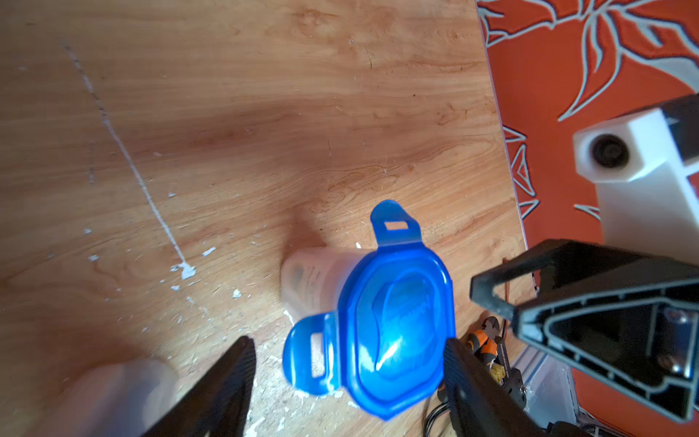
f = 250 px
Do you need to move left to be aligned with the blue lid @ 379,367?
no

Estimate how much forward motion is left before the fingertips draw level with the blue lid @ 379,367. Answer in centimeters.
1.3 cm

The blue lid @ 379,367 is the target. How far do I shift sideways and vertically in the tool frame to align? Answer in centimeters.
right 1.3 cm, down 3.2 cm

